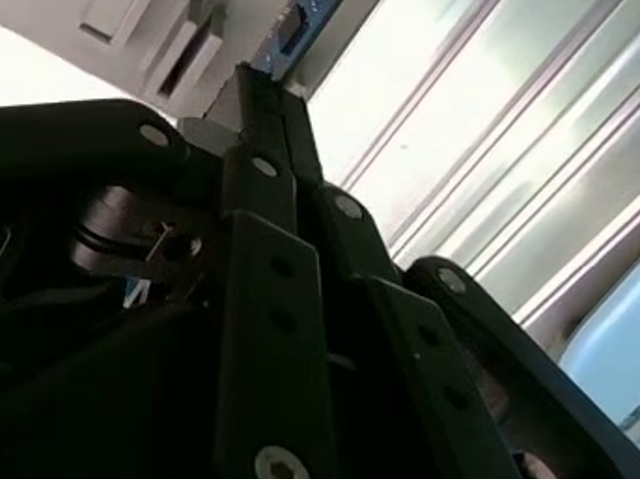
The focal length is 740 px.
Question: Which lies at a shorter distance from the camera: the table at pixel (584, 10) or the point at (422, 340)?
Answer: the point at (422, 340)

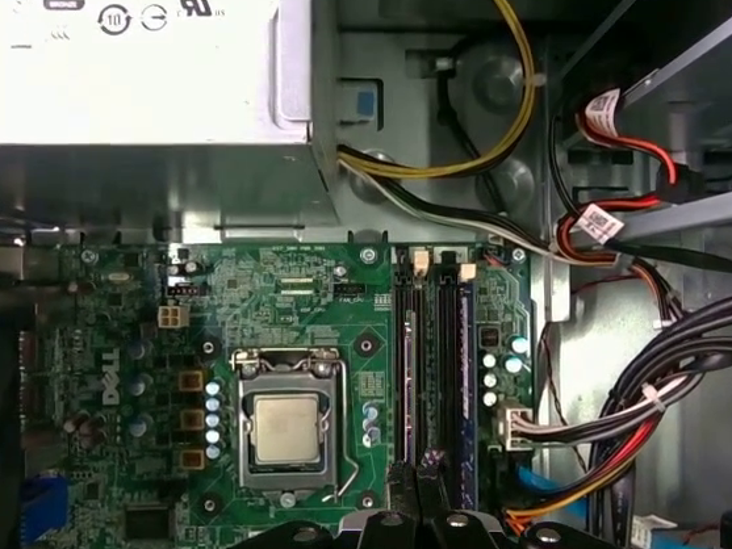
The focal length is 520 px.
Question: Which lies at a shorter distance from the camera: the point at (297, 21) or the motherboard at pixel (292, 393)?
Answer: the point at (297, 21)

